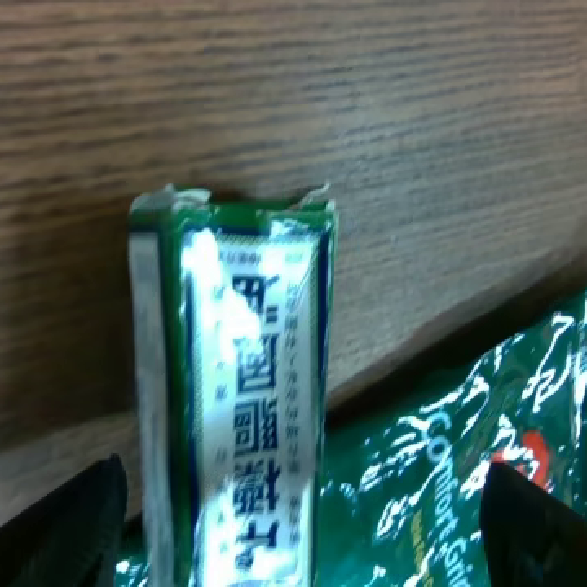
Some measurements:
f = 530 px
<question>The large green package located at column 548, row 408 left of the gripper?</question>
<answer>no</answer>
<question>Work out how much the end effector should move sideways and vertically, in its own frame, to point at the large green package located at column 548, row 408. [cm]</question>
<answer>right 8 centimetres and down 3 centimetres</answer>
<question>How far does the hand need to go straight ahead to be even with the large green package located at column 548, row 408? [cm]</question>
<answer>about 7 centimetres</answer>
